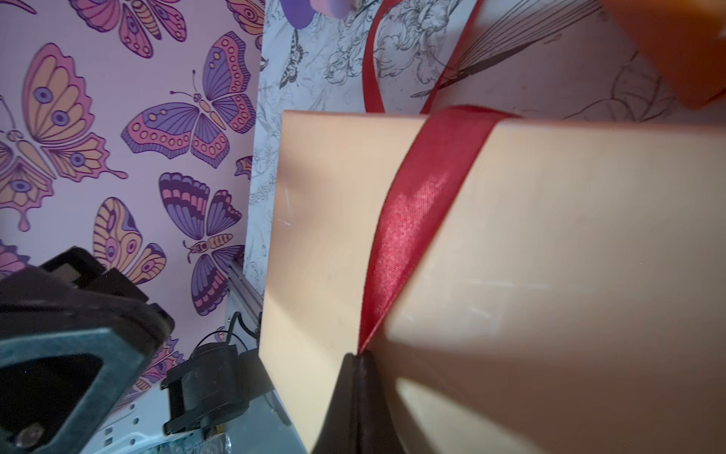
Q: Does the spot at (438, 134) appear closer to the camera than the spot at (333, 361) in this picture? Write 1 for yes and 0 for no.
A: 1
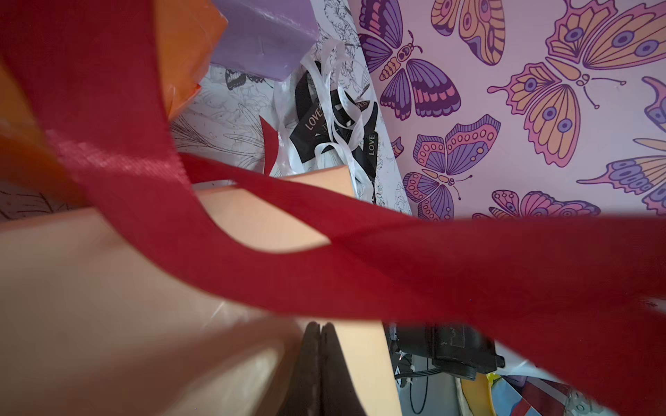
Q: Does the spot at (214, 397) appear closer to the camera than the spot at (579, 22) in this picture? Write 1 for yes and 0 for no.
A: 1
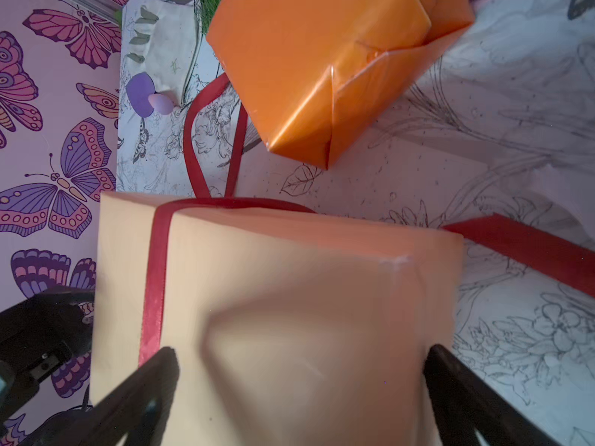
Q: Does the spot at (41, 343) appear closer to the camera than the spot at (514, 332) in this picture? Write 1 for yes and 0 for no.
A: 0
